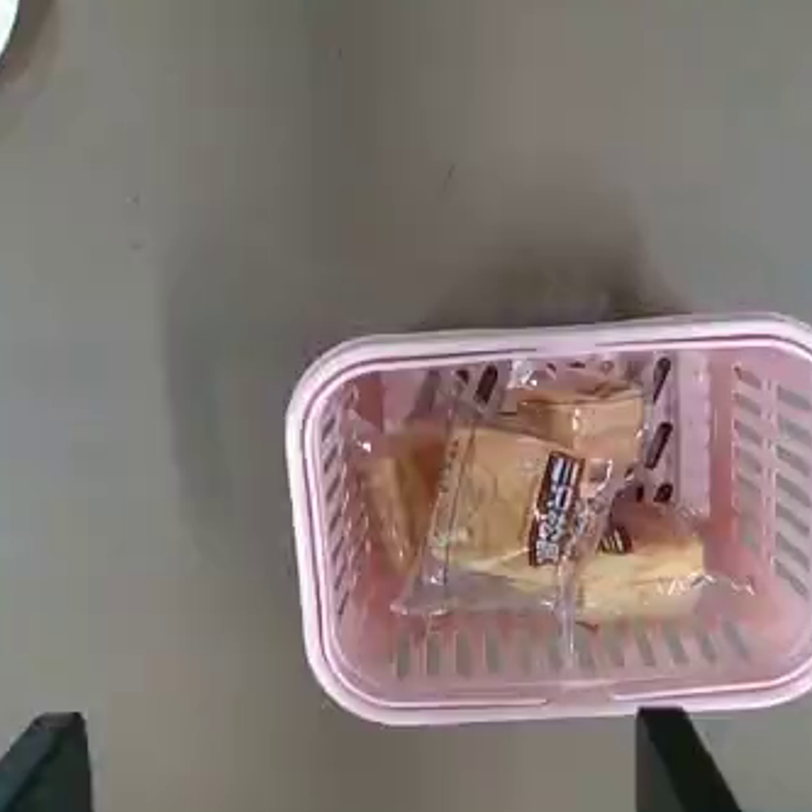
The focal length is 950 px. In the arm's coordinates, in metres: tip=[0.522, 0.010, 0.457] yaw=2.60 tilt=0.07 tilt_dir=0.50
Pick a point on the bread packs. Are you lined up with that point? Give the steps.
Bread packs: pixel (544, 505)
Spot straight below the gripper: (435, 346)
Gap right in the image ~ 0.057 m
Gap up in the image ~ -0.062 m
Image right, in the arm's axes = (cos(yaw), sin(yaw)) = (cos(2.60), sin(2.60)) = (-0.857, 0.516)
Image up, in the arm's axes = (-sin(yaw), cos(yaw)) = (-0.516, -0.857)
Move = gap right * image right + gap up * image up = 0.057 * (-0.857, 0.516) + (-0.062) * (-0.516, -0.857) = (-0.017, 0.083) m
New position = tip + move = (0.522, 0.010) + (-0.017, 0.083) = (0.505, 0.093) m
Distance to move = sqrt((-0.017)**2 + 0.083**2) = 0.085 m
Lined up (within 0.02 m)? 0.085 >= 0.02, so no
